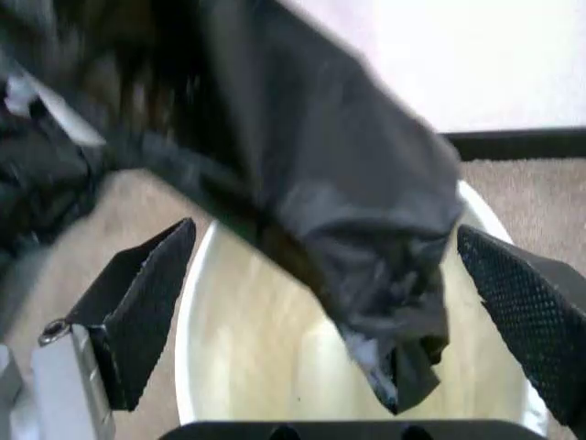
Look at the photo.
### How far away from the viewer does the point at x=558, y=251 sit, in centimetres?
46 centimetres

### Find the depth of the bin at x=265, y=358. (in centimetres)
Write 'NOT_FOUND' for anything that's not in the picture.
34 centimetres

### In the actual world, the point at x=198, y=334 is how far from the point at x=100, y=173, in centimetres?
70 centimetres

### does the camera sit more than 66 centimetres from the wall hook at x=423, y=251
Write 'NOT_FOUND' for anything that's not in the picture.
NOT_FOUND

